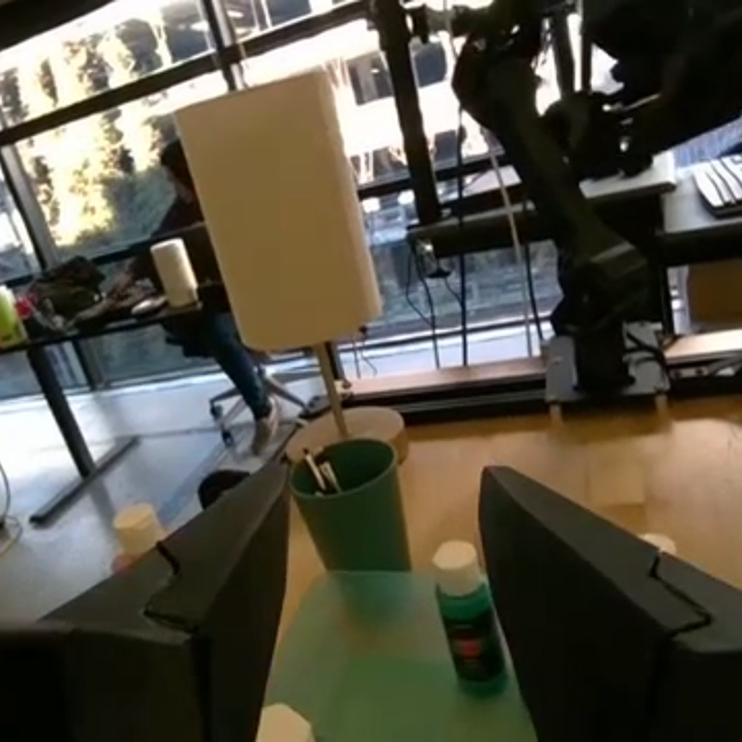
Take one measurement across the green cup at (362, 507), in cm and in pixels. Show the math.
Actual size: about 7.3 cm
Edges: (303, 515), (401, 502)
Size in pixels = sqrt((401 - 303)^2 + (515 - 502)^2) = 99 px
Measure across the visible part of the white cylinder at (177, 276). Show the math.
Actual size: about 22.9 cm
Edges: (165, 241), (187, 306)
Size in pixels = sqrt((187 - 165)^2 + (306 - 241)^2) = 69 px
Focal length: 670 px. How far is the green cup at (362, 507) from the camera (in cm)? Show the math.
Depth = focal length * actual size / size in pixels = 670 * 7.3 / 99 = 49.4 cm
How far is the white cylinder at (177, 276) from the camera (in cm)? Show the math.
Depth = focal length * actual size / size in pixels = 670 * 22.9 / 69 = 222.4 cm
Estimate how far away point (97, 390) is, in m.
4.32
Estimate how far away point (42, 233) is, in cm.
397.7
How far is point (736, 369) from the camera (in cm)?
68.1
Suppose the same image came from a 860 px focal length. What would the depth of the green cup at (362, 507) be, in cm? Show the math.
Depth = focal length * actual size / size in pixels = 860 * 7.3 / 99 = 63.4 cm
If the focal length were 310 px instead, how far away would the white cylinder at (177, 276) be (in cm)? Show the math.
Depth = focal length * actual size / size in pixels = 310 * 22.9 / 69 = 102.9 cm
